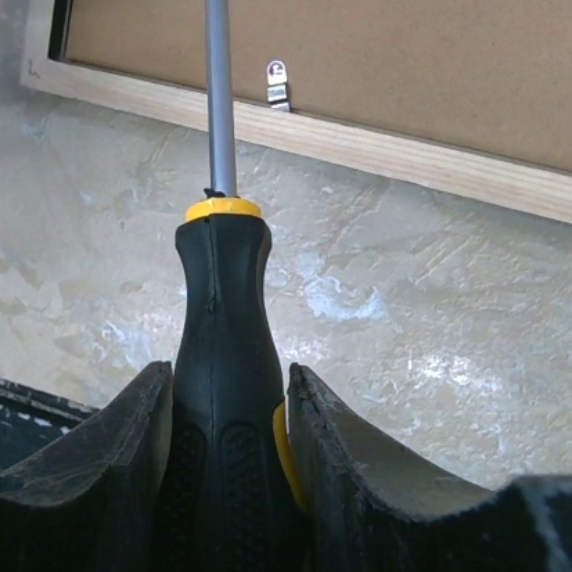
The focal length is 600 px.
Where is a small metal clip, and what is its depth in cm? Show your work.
Position in the image: (277, 72)
Edges: (274, 61), (279, 108)
Span in the image = sqrt((279 - 274)^2 + (108 - 61)^2) = 47 px
True span: about 1.8 cm
Depth = focal length * true span / span in the image = 600 * 1.8 / 47 = 23.0 cm
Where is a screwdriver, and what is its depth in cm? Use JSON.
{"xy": [237, 464], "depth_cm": 8.3}
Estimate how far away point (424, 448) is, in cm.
24.4
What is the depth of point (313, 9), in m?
0.225
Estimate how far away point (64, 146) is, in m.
0.297
